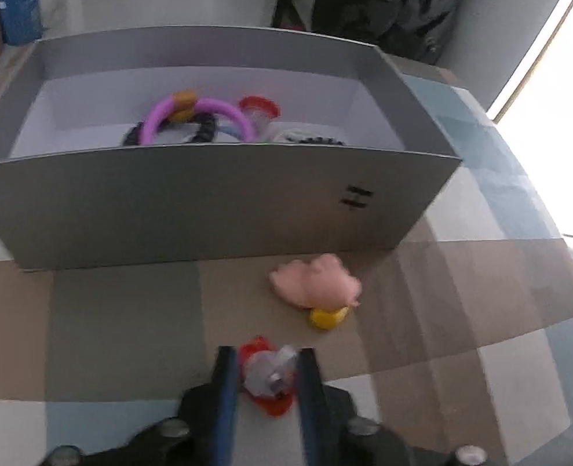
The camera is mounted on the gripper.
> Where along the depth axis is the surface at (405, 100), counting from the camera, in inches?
6.3 inches.
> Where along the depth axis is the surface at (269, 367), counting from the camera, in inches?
4.3 inches.
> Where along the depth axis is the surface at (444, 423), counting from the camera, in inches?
5.0 inches.
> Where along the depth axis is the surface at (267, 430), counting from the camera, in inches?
4.4 inches.
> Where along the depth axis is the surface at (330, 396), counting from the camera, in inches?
3.5 inches.
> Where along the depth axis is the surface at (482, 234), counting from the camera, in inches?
7.9 inches.
